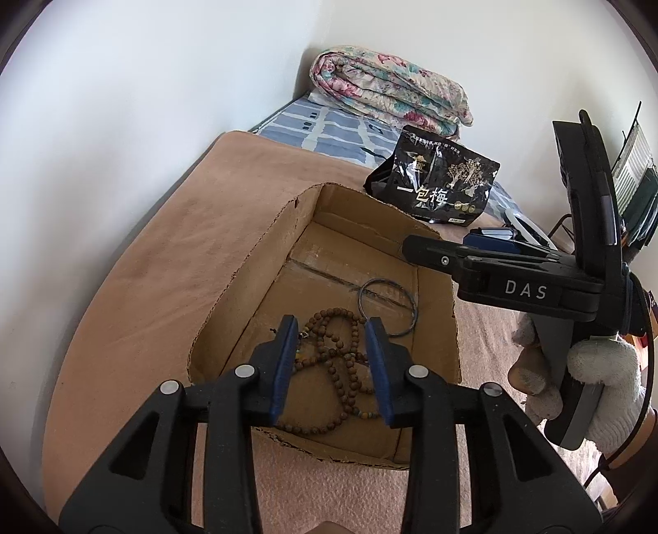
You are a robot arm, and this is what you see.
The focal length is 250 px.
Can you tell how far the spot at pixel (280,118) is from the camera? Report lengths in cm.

68.1

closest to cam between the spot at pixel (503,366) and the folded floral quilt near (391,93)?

spot at pixel (503,366)

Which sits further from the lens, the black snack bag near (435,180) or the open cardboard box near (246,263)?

black snack bag

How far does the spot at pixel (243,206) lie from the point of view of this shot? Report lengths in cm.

31.6

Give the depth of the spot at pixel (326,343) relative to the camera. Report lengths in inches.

8.2

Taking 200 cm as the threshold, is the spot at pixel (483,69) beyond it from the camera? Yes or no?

No

